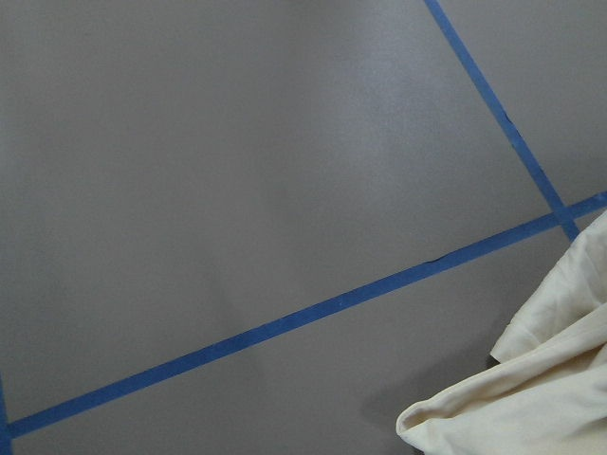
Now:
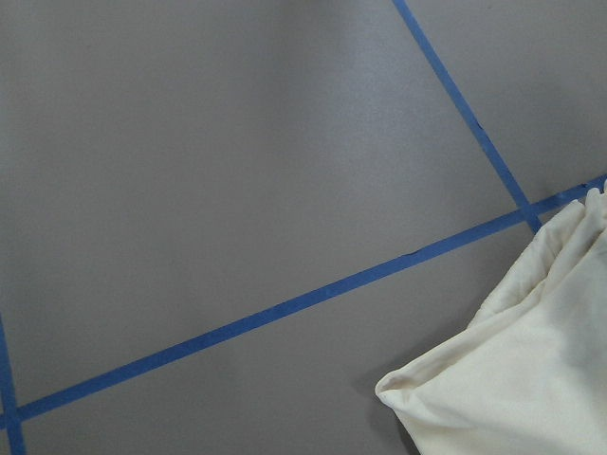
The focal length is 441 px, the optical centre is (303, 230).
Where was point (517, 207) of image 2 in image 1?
[550, 210]
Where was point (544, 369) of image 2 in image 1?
[581, 391]
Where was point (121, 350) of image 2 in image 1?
[118, 363]
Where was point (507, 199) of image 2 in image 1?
[540, 201]
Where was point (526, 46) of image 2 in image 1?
[561, 32]
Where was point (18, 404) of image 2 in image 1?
[9, 420]
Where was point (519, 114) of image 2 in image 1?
[553, 106]
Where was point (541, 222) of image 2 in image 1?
[577, 227]
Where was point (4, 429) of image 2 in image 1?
out of view
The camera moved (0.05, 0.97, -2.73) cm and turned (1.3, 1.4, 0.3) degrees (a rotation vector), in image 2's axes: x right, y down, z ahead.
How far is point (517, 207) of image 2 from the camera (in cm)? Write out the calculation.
In image 1: (550, 210)
Lens distortion: small
Corrected for the turn = (550, 210) rotated by (-1.3, -1.4, -0.3) degrees = (536, 219)
Parallax in x = 536 − 517 = 19 px
Pixels from centre = 536 − 303 = 233 px
Depth = (focal length × move right − pixels from centre × move ahead) / parallax = (441 × 0.05 − 233 × (-2.73)) / 19 = (22.05 − (-636.09)) / 19 = 658.14 / 19 = 34.6 cm
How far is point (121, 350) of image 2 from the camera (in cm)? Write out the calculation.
In image 1: (118, 363)
Lens distortion: small
Corrected for the turn = (118, 363) rotated by (-1.3, -1.4, -0.3) degrees = (105, 376)
Parallax in y = 376 − 350 = 26 px
Pixels from centre = 376 − 230 = 146 px
Depth = (focal length × move down − pixels from centre × move ahead) / parallax = (441 × 0.97 − 146 × (-2.73)) / 26 = (427.77 − (-398.58)) / 26 = 826.35 / 26 = 31.8 cm
